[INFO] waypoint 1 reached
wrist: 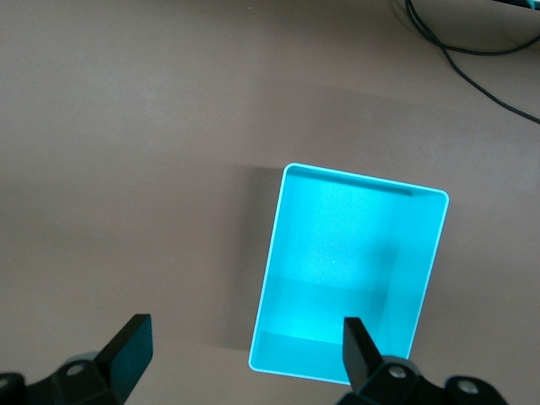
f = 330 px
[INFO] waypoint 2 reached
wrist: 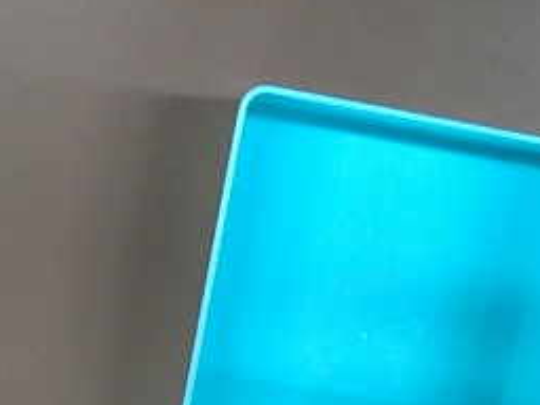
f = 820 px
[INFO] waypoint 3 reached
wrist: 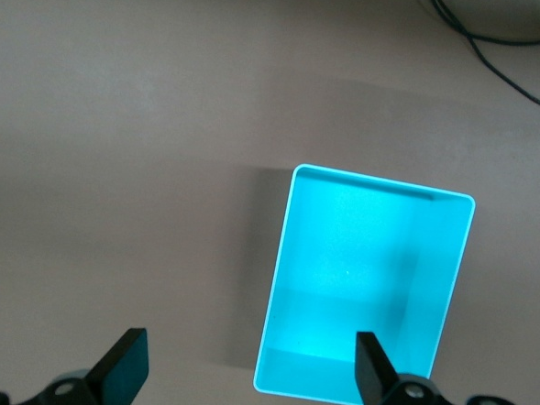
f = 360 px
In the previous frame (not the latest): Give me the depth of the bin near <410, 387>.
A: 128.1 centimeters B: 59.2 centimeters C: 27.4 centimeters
B
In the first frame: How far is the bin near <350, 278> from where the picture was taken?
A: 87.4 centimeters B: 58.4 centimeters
B
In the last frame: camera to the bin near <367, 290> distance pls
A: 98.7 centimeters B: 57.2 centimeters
B
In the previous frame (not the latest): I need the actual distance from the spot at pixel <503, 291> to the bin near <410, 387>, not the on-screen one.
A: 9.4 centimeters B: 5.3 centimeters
A
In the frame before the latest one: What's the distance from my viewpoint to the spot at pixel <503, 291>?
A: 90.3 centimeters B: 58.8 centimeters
B
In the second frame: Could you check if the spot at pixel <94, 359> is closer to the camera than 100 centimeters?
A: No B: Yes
B
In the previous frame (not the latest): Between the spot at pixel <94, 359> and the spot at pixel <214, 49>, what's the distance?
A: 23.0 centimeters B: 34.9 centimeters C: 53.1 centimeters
A
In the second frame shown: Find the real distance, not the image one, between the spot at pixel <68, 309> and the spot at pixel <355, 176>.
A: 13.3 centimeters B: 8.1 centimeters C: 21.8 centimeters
C
